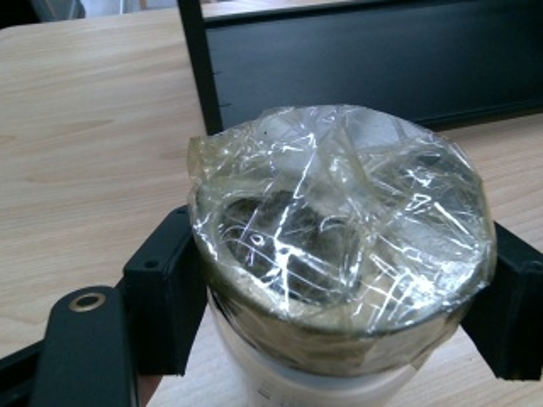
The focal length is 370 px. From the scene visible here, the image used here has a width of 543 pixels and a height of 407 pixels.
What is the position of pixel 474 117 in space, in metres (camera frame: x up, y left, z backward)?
(0.064, -0.152, -0.268)

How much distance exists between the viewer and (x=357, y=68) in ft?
1.021

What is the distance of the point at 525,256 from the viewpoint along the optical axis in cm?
7.0

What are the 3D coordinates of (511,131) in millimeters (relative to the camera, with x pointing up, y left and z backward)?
(56, -186, -275)

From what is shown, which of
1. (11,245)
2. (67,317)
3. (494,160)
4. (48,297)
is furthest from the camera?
(494,160)

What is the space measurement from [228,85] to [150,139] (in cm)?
7.6

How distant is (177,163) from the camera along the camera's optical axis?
10.38 inches

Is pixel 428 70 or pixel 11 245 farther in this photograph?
pixel 428 70

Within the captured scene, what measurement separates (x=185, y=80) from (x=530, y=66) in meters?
0.303

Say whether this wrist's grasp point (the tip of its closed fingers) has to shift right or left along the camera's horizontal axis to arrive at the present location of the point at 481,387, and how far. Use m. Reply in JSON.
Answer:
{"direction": "right", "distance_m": 0.082}

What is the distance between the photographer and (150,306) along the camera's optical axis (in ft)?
0.227

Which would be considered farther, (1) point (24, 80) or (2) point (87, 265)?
(1) point (24, 80)

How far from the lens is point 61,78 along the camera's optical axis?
336 mm

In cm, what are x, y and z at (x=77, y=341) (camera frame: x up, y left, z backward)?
(-2.1, 2.9, -5.7)

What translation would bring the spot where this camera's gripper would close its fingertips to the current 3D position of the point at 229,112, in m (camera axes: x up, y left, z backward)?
(0.076, 0.046, -0.165)

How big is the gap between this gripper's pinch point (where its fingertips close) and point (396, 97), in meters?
0.212

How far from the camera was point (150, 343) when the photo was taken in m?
0.071

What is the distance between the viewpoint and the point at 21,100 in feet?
1.038

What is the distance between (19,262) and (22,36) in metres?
0.288

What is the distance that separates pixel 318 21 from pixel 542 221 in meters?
0.272

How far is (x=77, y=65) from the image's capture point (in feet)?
1.150

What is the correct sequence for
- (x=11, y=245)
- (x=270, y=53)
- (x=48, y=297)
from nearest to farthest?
(x=48, y=297)
(x=11, y=245)
(x=270, y=53)

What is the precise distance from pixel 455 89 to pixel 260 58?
0.166m

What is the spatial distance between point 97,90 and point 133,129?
0.225 ft

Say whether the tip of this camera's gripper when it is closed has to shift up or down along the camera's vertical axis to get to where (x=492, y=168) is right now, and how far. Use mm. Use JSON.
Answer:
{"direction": "up", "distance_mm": 32}

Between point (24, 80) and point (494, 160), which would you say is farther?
point (24, 80)

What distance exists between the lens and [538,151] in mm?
260
